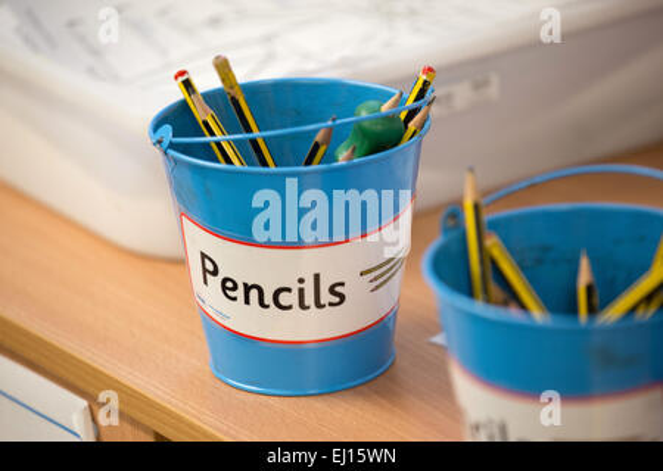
From the lens, the second blue bucket at pixel (293, 237) is about sixty-seven centimetres away.
For the second blue bucket at pixel (293, 237), the width is eleven centimetres.
